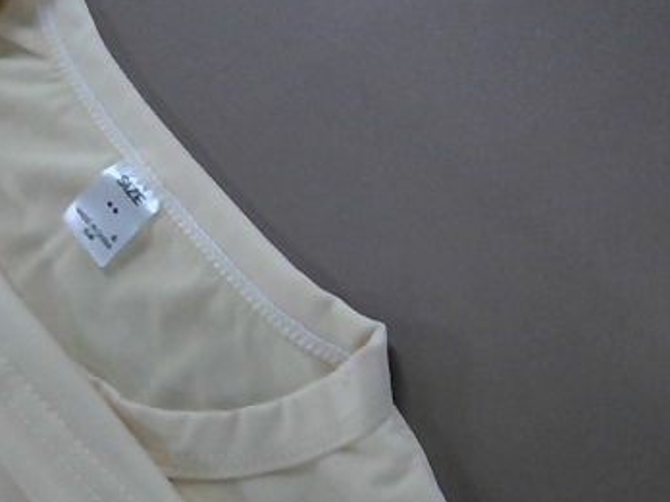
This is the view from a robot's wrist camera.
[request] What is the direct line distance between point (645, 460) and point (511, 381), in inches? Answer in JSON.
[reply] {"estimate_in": 1.4}
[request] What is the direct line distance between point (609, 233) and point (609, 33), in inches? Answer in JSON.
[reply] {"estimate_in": 2.1}
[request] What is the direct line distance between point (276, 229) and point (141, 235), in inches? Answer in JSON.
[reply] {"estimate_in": 1.5}
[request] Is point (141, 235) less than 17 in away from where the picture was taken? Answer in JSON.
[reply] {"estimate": true}
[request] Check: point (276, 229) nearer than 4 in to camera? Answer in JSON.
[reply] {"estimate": false}
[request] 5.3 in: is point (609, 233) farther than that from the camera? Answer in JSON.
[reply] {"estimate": true}
